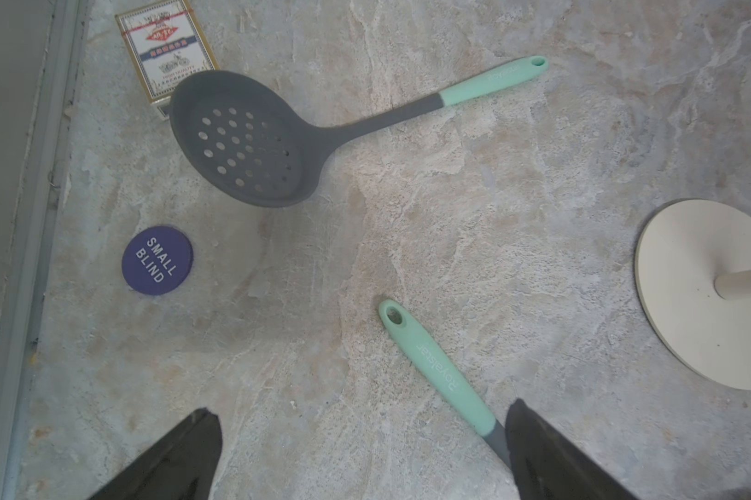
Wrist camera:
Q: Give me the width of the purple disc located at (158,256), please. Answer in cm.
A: 4.9 cm
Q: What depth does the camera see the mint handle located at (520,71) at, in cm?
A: 27.4 cm
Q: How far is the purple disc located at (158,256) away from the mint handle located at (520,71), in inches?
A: 12.9 in
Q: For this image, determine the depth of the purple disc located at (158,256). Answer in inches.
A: 8.7 in
